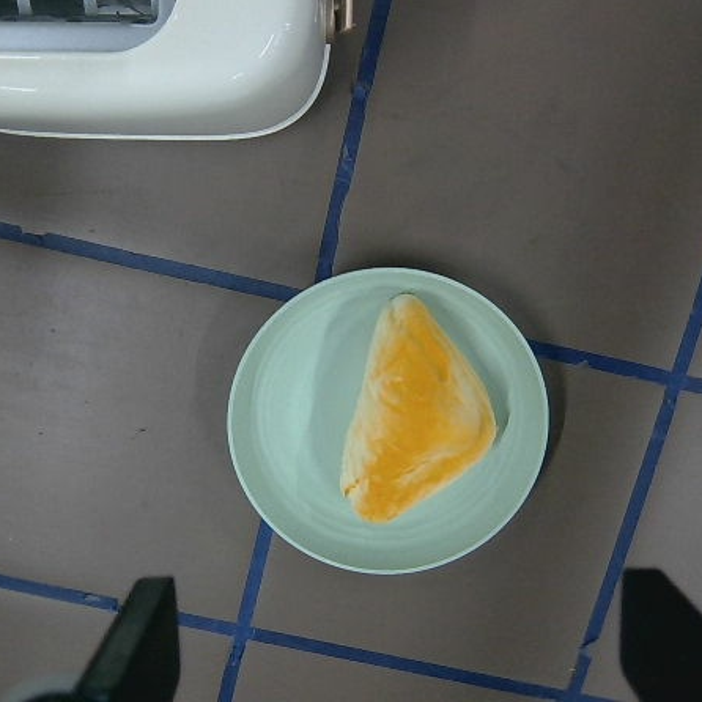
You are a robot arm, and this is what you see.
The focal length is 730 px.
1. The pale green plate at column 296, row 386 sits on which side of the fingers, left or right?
Left
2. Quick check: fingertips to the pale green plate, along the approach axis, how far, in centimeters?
29.6 centimeters
